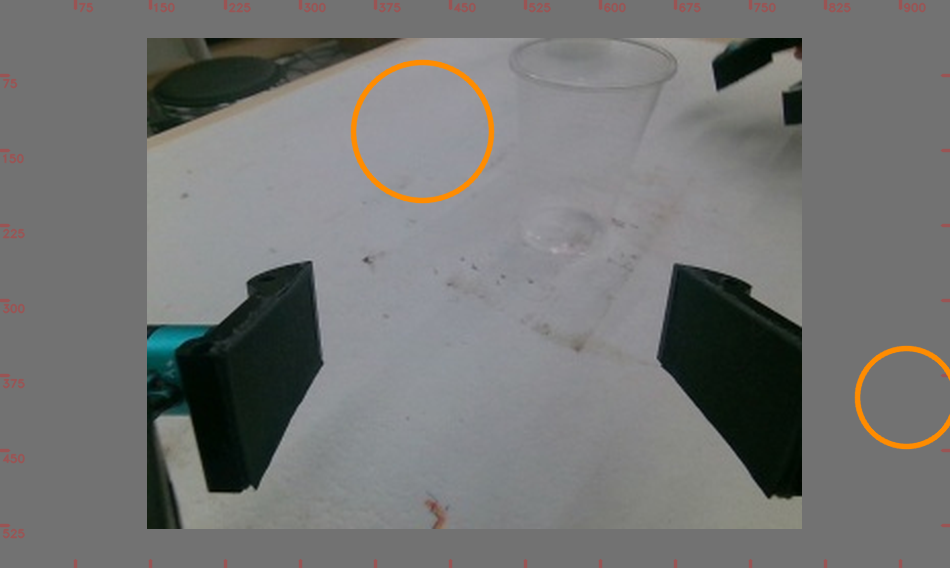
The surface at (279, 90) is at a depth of 458 millimetres.
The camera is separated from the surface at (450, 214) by 275 millimetres.
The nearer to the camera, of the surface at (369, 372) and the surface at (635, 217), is the surface at (369, 372).
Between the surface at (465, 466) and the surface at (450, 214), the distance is 158 millimetres.
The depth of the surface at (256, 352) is 73 millimetres.
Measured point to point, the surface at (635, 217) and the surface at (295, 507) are 233 millimetres apart.
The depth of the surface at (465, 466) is 162 millimetres.
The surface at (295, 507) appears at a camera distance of 150 millimetres.
